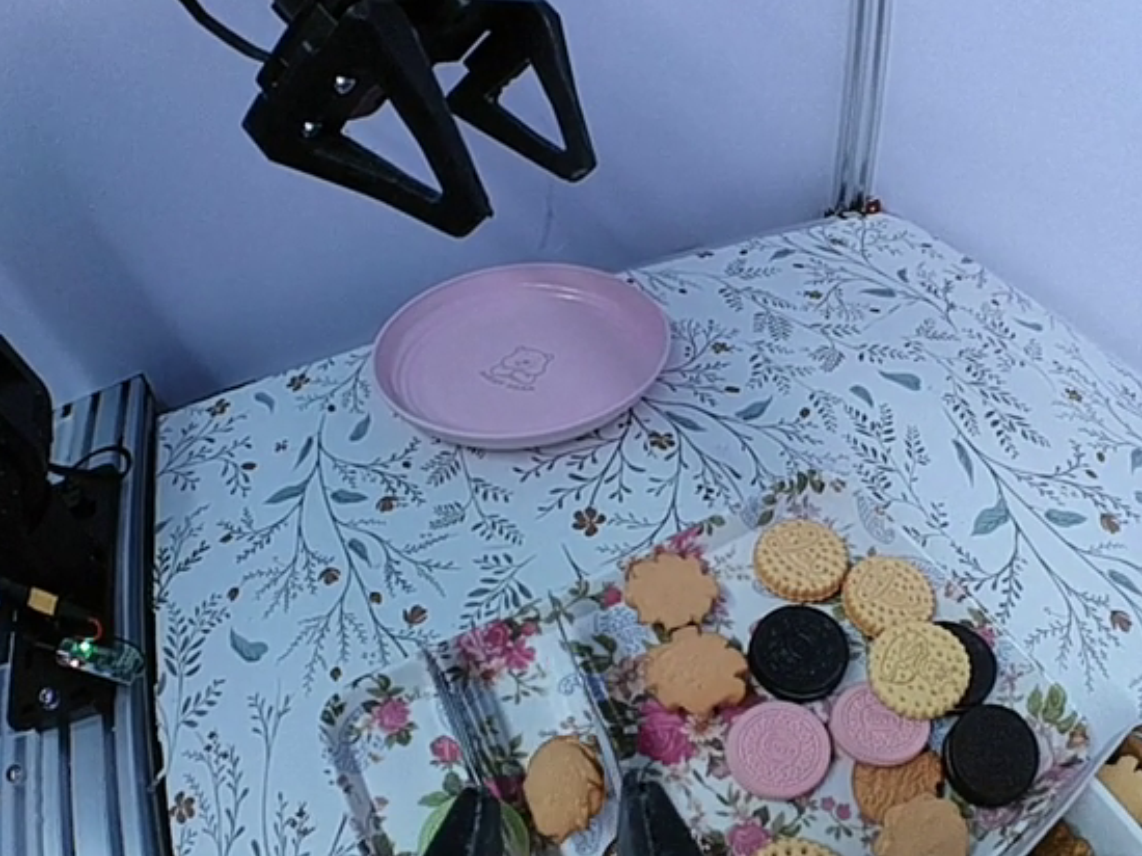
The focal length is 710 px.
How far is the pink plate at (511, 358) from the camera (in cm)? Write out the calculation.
Physical size ≈ 19.4 cm
Opposite edges: (374, 356), (665, 356)
Apparent size = 665 - 374 = 291 px
Depth = focal length * physical size / apparent size = 710 * 19.4 / 291 = 47.3 cm
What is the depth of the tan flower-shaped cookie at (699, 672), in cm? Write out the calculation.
Physical size ≈ 4.4 cm
Opposite edges: (646, 658), (745, 685)
Apparent size = sqrt((745 - 646)^2 + (685 - 658)^2) = 103 px
Depth = focal length * physical size / apparent size = 710 * 4.4 / 103 = 30.3 cm
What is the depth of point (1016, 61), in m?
0.449
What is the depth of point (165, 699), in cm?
30.8
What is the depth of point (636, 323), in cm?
48.2
